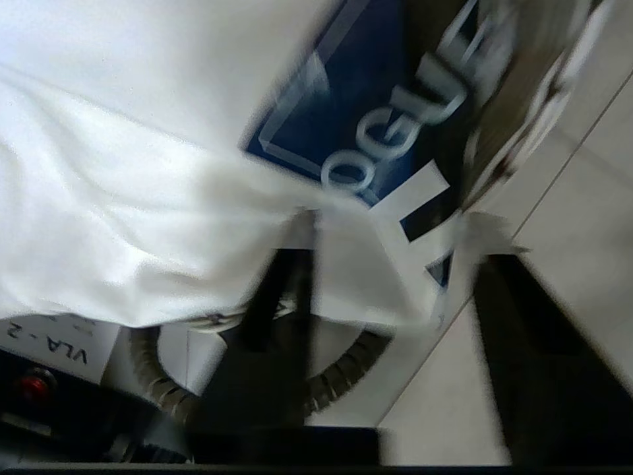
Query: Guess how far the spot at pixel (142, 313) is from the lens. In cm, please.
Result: ~18.1 centimetres
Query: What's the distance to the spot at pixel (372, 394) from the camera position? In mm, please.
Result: ~695 millimetres
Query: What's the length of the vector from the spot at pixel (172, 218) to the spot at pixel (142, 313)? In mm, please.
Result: ~45 millimetres
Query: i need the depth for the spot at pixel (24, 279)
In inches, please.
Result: ~7.3 inches
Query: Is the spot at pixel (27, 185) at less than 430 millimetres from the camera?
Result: yes
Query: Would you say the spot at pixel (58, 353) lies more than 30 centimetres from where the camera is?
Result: yes
